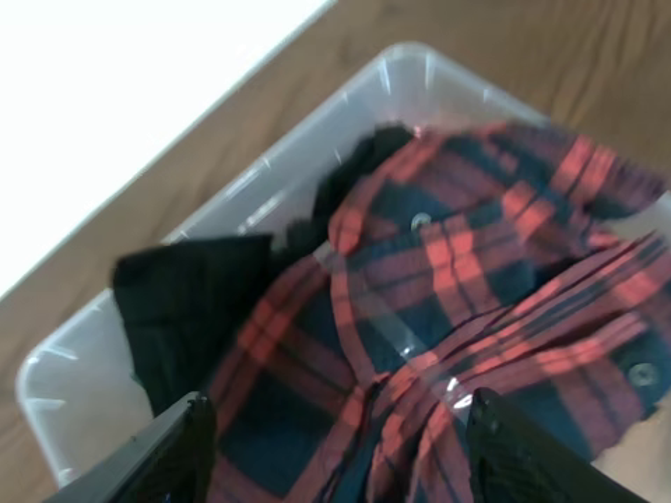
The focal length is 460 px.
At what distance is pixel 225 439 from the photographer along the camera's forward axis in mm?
239

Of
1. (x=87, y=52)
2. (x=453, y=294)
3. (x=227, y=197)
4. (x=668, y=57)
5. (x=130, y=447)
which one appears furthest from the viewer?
(x=668, y=57)

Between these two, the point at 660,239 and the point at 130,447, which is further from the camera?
the point at 660,239

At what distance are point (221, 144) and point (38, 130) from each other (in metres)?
0.183

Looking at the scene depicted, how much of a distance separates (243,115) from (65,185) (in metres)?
0.212

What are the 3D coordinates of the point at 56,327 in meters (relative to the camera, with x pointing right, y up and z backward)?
(-0.295, -0.081, -0.473)

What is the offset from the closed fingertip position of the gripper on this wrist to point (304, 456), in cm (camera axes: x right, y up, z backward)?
(-1.4, -7.3, -14.0)

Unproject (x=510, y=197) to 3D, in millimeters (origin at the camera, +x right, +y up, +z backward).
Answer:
(109, 34, -284)

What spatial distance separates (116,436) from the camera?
32.8 centimetres

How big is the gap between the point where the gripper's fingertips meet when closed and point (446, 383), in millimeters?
162

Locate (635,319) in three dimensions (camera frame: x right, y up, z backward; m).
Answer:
(0.149, -0.034, -0.225)

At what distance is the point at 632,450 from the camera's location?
337mm

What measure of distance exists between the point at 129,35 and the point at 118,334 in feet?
0.945

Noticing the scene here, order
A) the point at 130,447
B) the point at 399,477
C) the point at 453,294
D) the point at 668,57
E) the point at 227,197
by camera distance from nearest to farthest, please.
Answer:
the point at 130,447, the point at 399,477, the point at 453,294, the point at 227,197, the point at 668,57

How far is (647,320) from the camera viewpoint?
22.5 cm

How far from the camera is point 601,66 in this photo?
480 mm

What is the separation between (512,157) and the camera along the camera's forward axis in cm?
29.5

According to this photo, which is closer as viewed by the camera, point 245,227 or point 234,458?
point 234,458

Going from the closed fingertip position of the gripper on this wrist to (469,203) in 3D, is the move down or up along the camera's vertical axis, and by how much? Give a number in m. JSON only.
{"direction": "up", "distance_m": 0.064}

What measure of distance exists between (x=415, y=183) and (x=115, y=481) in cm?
26.3

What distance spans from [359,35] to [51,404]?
50.5cm

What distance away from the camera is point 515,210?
27.9 centimetres

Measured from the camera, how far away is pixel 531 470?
6.1 centimetres

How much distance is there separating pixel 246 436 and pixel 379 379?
0.254 ft

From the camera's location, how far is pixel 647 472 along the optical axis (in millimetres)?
330

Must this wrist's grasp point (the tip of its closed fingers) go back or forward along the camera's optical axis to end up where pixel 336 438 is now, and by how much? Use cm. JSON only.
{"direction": "forward", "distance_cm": 14.6}

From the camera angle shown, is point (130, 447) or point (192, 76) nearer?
point (130, 447)
